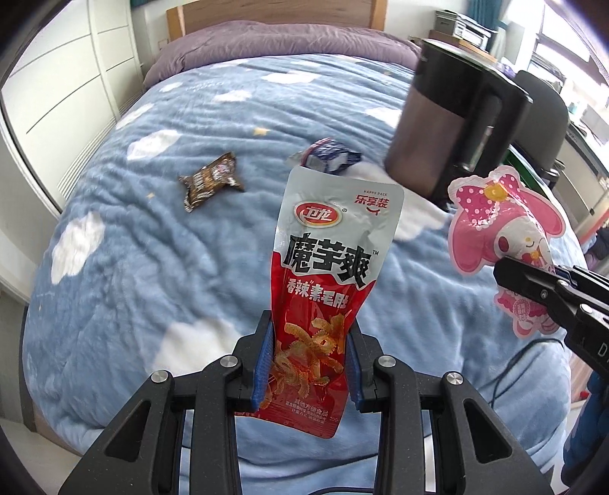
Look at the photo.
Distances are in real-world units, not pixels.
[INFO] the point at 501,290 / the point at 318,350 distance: 0.12 m
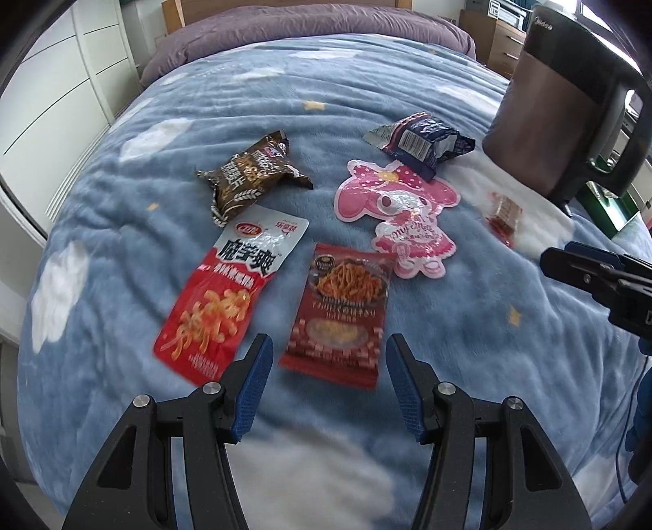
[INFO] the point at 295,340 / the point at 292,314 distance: 0.02 m
